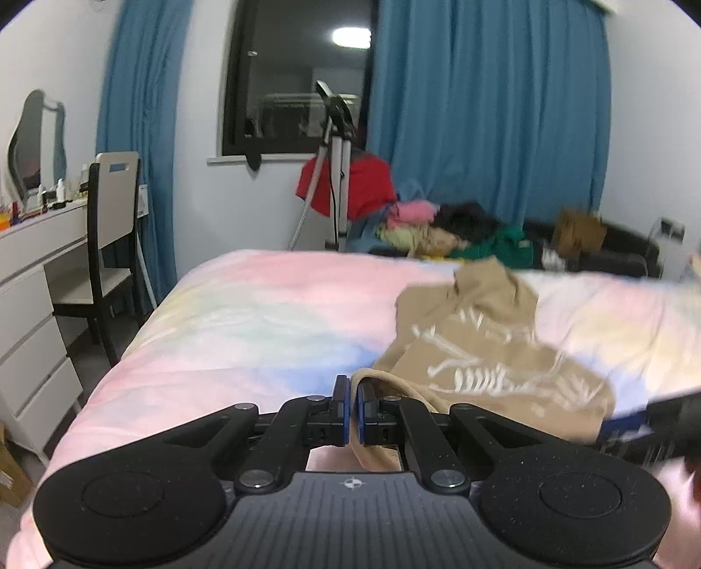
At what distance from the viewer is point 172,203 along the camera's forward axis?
153.8 centimetres

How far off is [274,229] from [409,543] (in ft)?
5.67

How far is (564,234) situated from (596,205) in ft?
1.65

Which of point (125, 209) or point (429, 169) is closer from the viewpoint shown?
point (125, 209)

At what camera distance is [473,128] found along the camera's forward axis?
1461 millimetres

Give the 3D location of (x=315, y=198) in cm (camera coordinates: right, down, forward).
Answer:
(-15.5, -44.1, 129.0)

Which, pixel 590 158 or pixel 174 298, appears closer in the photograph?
pixel 174 298

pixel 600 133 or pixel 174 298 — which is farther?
pixel 600 133

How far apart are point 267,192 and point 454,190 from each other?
998 millimetres

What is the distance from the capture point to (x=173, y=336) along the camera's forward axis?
1.238 feet

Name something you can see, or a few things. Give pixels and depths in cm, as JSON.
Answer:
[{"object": "bed", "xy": [262, 314], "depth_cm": 43.6}]

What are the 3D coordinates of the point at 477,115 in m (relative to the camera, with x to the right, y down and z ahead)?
(0.659, -1.002, 1.417)

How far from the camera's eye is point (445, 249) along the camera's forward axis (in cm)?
127.1

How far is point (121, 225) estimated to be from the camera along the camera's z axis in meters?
1.03

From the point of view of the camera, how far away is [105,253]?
141.0cm

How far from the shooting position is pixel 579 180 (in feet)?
5.13

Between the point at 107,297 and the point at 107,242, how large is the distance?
21.3 cm

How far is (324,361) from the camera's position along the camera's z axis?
36.8cm
